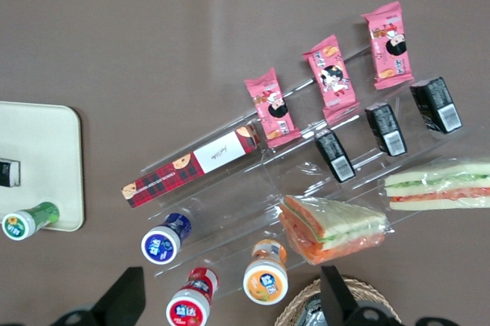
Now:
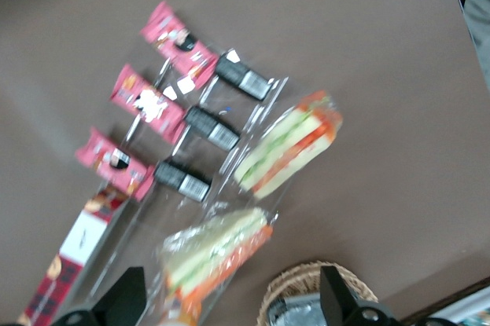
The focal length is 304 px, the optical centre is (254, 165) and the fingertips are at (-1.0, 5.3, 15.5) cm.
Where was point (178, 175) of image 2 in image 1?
[337, 151]
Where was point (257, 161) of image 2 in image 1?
[424, 180]
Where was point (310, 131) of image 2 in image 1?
out of view
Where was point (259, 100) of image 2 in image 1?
[443, 131]
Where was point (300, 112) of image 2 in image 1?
out of view
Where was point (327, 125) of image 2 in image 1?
out of view
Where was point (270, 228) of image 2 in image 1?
[383, 237]
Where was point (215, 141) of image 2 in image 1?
[386, 142]
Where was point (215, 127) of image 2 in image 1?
[394, 132]
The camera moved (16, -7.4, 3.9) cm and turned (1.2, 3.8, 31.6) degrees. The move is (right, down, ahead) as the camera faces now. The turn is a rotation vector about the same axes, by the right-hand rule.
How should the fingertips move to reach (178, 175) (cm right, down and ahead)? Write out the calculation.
Same point in image 1: (337, 151)
Lens distortion: small
Corrected for the turn = (337, 151) rotated by (-1.2, -3.8, -31.6) degrees = (299, 122)
Parallax in x = 299 - 178 = 121 px
Pixels from centre = 299 - 254 = 45 px
Depth = (focal length * move right - pixels from centre * move ahead) / parallax = (304 * 16 - 45 * 3.9) / 121 = (4864 - 175.5) / 121 = 4688.5 / 121 = 38.7 cm
Right of the camera = (x - centre x) * depth / focal length = (178 - 254) * 38.7 / 304 = -9.7 cm
Down from the camera = (y - centre y) * depth / focal length = (175 - 165) * 38.7 / 304 = 1.3 cm
Offset = (right, down, depth) - fingertips = (-9.7, 1.3, 38.7) - (-1.0, 5.3, 15.5) = (-8.7, -4.0, 23.2) cm
Would the fingertips close on that exact spot? no
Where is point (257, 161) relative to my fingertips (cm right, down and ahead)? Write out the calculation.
Same point in image 1: (424, 180)
Lens distortion: small
Corrected for the turn = (424, 180) rotated by (-1.2, -3.8, -31.6) degrees = (384, 103)
Parallax in x = 384 - 257 = 127 px
Pixels from centre = 384 - 254 = 130 px
Depth = (focal length * move right - pixels from centre * move ahead) / parallax = (304 * 16 - 130 * 3.9) / 127 = (4864 - 507) / 127 = 4357 / 127 = 34.3 cm
Right of the camera = (x - centre x) * depth / focal length = (257 - 254) * 34.3 / 304 = 0.3 cm
Down from the camera = (y - centre y) * depth / focal length = (161 - 165) * 34.3 / 304 = -0.5 cm
Offset = (right, down, depth) - fingertips = (0.3, -0.5, 34.3) - (-1.0, 5.3, 15.5) = (1.3, -5.8, 18.8) cm
Would the fingertips close on that exact spot? no
